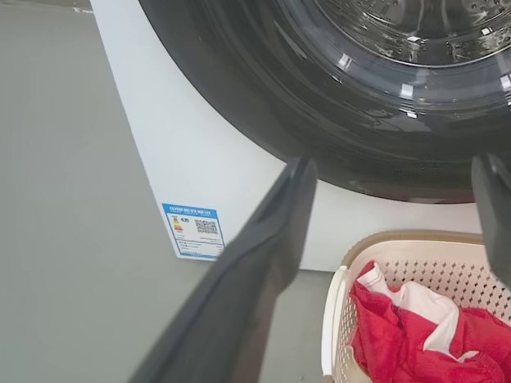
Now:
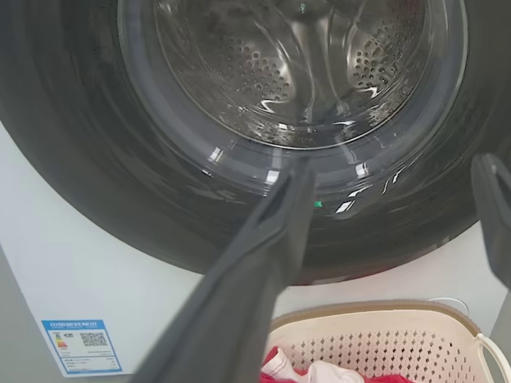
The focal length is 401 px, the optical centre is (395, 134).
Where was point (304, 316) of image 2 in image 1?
[398, 236]
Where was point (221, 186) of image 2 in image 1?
[340, 92]
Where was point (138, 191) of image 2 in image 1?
[263, 88]
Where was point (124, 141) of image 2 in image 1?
[252, 35]
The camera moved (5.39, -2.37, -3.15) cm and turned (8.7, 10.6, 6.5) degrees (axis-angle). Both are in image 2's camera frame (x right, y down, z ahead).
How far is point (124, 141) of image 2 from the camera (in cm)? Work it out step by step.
Same point in image 1: (252, 35)
Lens distortion: too large to triangulate
Depth ≈ 35.9 cm
